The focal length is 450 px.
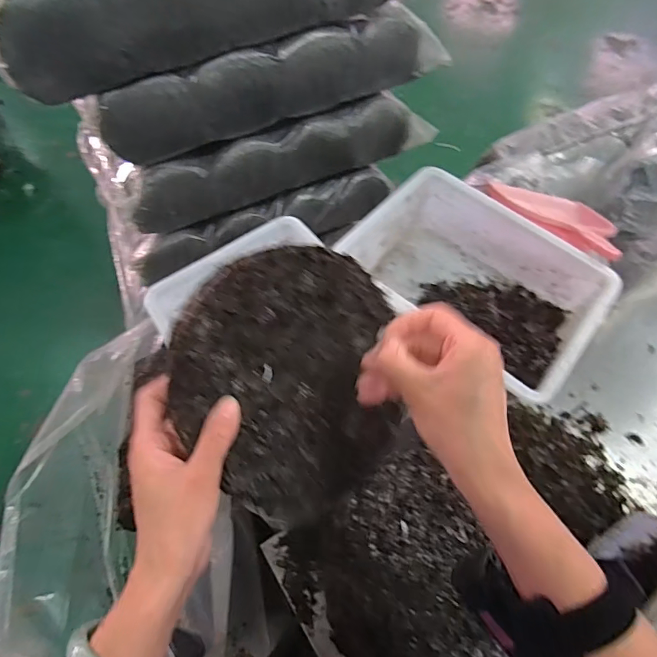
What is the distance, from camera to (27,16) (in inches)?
26.62

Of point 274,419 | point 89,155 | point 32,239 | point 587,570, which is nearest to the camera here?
point 587,570

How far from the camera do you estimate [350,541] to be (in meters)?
0.419

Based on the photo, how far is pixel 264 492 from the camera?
0.336m

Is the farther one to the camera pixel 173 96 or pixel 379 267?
pixel 173 96

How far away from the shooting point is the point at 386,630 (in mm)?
390

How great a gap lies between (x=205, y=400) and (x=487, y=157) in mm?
1104

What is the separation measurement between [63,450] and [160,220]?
571 millimetres

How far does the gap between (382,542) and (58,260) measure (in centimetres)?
239.9

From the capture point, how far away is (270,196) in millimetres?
1305

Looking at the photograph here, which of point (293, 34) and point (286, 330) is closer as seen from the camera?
point (286, 330)

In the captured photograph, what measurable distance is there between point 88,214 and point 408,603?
236.4 centimetres

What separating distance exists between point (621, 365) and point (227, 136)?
0.997m

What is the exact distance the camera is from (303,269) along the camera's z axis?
1.187ft

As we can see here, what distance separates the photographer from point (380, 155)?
1349 mm

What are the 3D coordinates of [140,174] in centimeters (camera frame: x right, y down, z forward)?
(-43.9, -36.1, 103.8)

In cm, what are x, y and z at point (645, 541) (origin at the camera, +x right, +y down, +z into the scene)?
(41.2, 27.7, 59.9)

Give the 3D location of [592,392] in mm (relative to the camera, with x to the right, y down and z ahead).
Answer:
(520, 125, 898)

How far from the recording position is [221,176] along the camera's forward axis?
113.7 centimetres

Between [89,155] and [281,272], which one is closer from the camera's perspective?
[281,272]

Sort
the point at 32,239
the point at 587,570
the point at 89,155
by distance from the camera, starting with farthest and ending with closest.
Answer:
the point at 32,239, the point at 89,155, the point at 587,570

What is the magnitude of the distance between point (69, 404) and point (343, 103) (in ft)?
3.156

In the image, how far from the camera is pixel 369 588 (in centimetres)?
40.4
